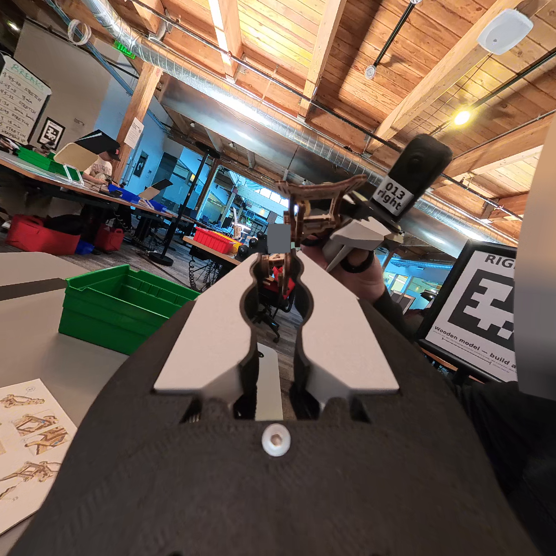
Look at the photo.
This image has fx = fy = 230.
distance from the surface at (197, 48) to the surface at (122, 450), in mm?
5169 mm
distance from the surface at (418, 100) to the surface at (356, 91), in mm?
1087 mm
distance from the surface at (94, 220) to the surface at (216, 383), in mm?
3730 mm
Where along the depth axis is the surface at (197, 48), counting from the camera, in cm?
359.1 cm
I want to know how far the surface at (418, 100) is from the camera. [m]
2.519 m
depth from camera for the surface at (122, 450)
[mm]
51 mm
